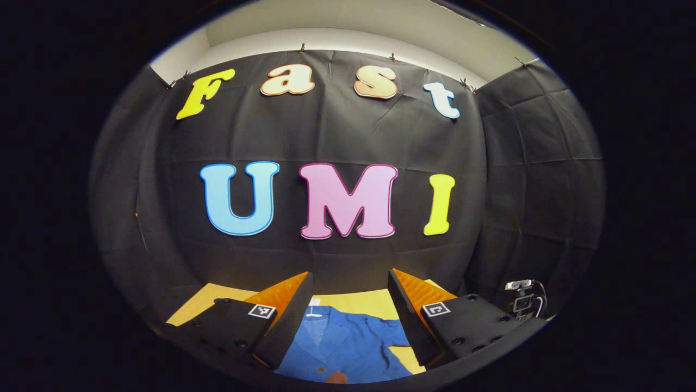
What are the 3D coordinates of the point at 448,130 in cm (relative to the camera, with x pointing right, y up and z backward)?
(49.3, 39.4, -69.0)

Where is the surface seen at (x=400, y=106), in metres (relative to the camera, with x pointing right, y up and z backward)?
(0.227, 0.465, -0.628)

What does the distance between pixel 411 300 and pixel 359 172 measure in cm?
57.8

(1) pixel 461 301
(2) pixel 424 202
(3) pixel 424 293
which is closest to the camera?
(1) pixel 461 301

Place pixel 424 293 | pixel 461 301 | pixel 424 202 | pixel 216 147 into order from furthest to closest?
pixel 424 202 → pixel 216 147 → pixel 424 293 → pixel 461 301

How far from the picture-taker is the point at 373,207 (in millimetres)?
653

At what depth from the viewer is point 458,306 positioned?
0.197 feet

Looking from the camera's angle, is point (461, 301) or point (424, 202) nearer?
point (461, 301)

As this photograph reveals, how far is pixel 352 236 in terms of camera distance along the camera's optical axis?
657 mm

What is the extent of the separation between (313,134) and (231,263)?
703mm

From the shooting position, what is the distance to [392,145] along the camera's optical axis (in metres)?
0.637

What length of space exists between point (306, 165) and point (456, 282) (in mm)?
1197

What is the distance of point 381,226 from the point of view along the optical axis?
67.1 centimetres

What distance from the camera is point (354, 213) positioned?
0.643 m

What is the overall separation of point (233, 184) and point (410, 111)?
2.649ft

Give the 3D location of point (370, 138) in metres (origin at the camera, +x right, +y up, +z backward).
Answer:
(0.084, 0.271, -0.624)

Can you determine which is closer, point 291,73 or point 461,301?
point 461,301

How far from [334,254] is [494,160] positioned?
1012 millimetres

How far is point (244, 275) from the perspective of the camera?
613 mm

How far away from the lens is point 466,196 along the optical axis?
2.514ft

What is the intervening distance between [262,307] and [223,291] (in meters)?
0.840

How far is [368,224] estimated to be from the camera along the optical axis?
65.8 cm

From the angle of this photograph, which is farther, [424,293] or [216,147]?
[216,147]
